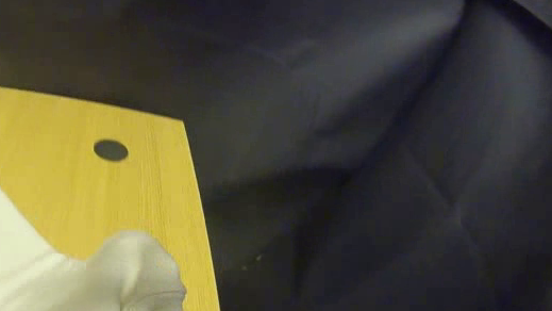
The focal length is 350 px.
depth to the tabletop located at (78, 129) = 46.7 centimeters.
the surface at (134, 34) camera depth = 48.3 centimeters.
depth at the surface at (298, 31) = 54.8 centimeters.
the surface at (213, 33) depth = 52.0 centimeters.
the surface at (6, 267) distance from viewpoint = 22.6 centimeters.
the surface at (143, 213) camera range = 38.7 centimeters.
the surface at (9, 160) distance to camera = 34.5 centimeters.
the surface at (219, 70) camera distance = 56.8 centimeters.
